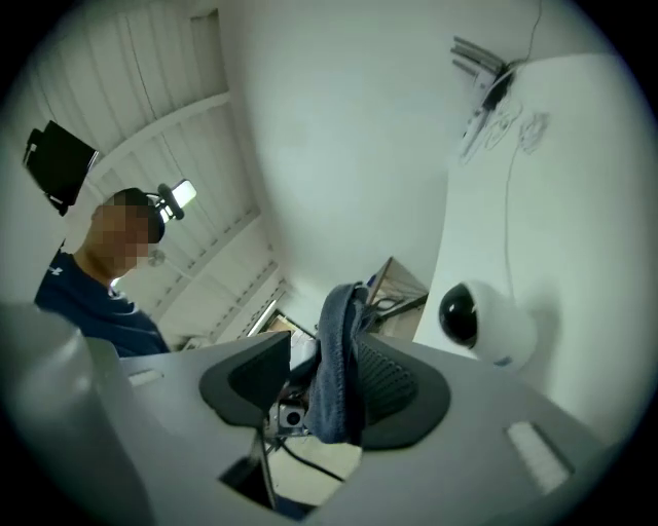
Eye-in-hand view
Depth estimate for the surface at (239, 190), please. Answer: The camera is 73.4 inches from the surface at (239, 190).
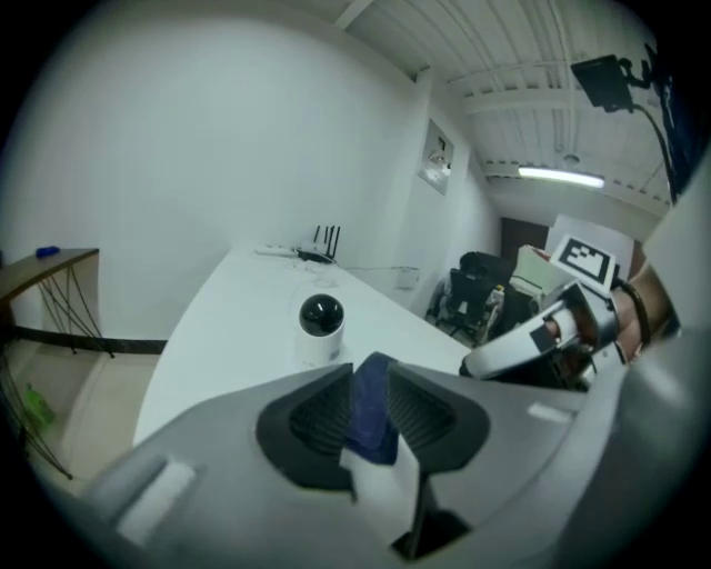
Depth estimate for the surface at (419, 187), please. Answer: The camera is 46.7 inches from the surface at (419, 187).
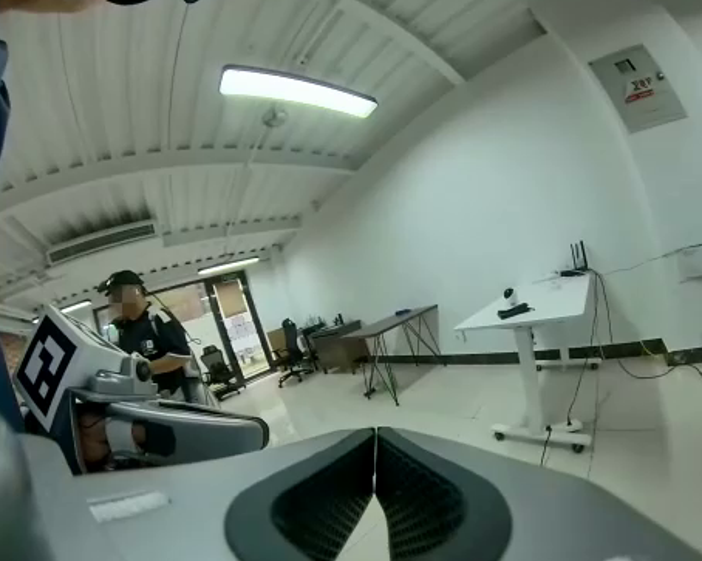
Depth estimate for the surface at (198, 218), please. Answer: The camera is 122.1 inches from the surface at (198, 218).
